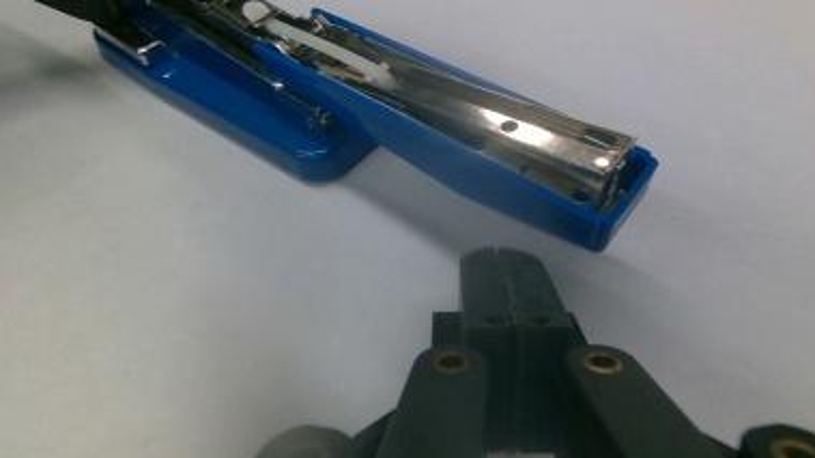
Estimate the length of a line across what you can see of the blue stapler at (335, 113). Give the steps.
Actual span ≈ 4.7 cm
Edge pixels: (309, 179), (369, 31)
Span in pixels = sqrt((369 - 309)^2 + (179 - 31)^2) = 160 px
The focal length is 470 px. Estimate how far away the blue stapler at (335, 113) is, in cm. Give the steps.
Distance = focal length * actual span / span in pixels = 470 * 4.7 / 160 = 13.8 cm
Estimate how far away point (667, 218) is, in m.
0.137
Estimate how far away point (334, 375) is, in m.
0.114
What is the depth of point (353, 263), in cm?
13.1
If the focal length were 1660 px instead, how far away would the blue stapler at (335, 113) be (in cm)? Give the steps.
Distance = focal length * actual span / span in pixels = 1660 * 4.7 / 160 = 48.8 cm
